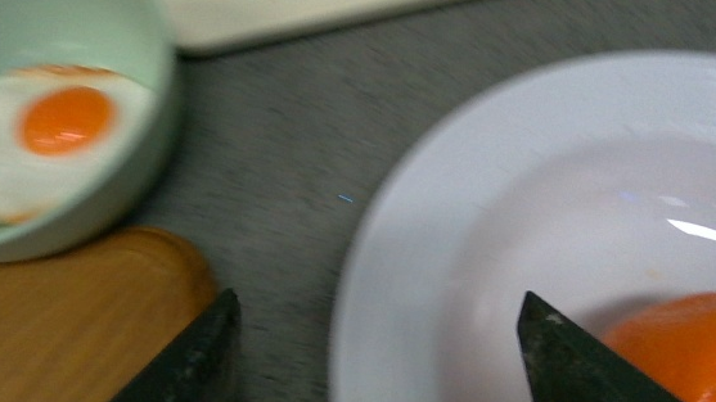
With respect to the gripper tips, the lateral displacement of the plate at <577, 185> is 3.3in right.
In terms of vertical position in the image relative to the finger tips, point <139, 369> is further down.
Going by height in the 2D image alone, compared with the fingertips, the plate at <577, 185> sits higher.
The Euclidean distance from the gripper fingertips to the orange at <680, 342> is 3.4in.
